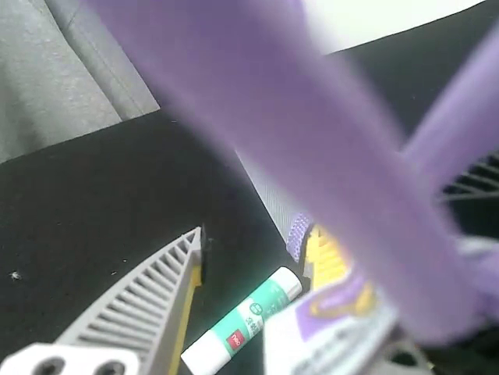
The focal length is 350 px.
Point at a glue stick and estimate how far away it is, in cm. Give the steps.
Pixel: (207, 355)
Edges: (231, 310), (253, 335)
Apparent span = √((253 − 231)² + (335 − 310)²) = 33 px
Actual span ≈ 1.9 cm
Distance from the camera = focal length × actual span ÷ apparent span = 350 × 1.9 ÷ 33 = 20.2 cm
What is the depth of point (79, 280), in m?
0.273
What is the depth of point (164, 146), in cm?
41.2
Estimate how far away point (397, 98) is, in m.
0.419
